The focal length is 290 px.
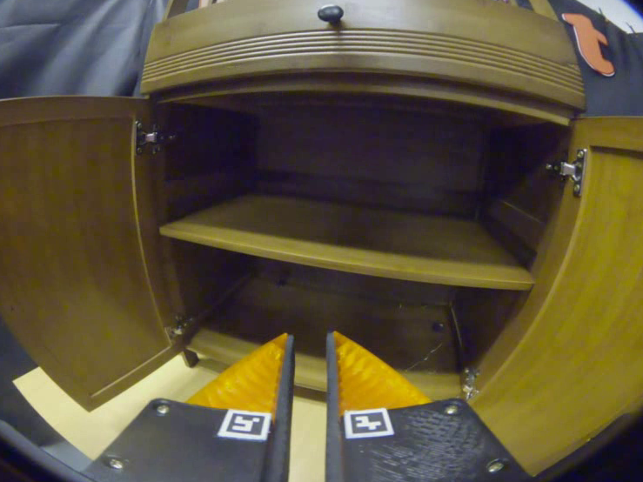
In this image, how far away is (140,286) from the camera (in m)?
0.31

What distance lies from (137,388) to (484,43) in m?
0.71

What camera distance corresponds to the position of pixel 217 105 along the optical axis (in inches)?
13.83

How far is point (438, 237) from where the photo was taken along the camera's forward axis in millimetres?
365

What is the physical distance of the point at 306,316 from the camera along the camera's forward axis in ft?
1.78

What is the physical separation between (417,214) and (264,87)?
1.090 ft

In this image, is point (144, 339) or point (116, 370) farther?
point (144, 339)

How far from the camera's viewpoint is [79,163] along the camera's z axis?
0.625ft

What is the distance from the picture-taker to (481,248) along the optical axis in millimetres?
335

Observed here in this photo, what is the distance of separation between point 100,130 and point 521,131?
51.9cm

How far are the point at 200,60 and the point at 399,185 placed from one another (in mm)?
380

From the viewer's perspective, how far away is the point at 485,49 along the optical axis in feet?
0.50

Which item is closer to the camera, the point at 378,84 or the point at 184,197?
the point at 378,84

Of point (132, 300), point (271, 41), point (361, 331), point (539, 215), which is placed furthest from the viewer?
point (361, 331)

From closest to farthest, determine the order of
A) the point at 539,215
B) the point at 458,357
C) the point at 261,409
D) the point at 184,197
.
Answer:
the point at 261,409
the point at 539,215
the point at 184,197
the point at 458,357

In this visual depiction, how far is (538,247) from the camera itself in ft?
0.80

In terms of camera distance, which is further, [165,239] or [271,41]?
[165,239]

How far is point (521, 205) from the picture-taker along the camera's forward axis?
0.979ft

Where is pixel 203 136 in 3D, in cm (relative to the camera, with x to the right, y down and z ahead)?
(-17.6, -17.5, 36.1)

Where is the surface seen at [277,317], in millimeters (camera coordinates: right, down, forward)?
(-84, 173, 528)

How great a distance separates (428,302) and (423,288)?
0.147 feet

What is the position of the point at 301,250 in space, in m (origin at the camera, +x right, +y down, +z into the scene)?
(-0.022, 0.012, 0.310)

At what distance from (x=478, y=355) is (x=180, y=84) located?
1.856ft
